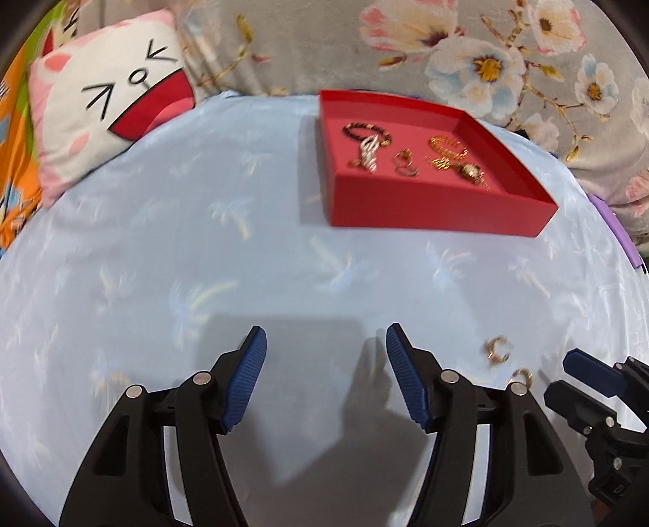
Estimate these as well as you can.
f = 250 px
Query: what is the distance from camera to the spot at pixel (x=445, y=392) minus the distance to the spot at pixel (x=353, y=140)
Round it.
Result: about -0.22 m
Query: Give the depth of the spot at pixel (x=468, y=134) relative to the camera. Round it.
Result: about 0.31 m
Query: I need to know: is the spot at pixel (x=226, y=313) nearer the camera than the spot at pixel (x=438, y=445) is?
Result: nope
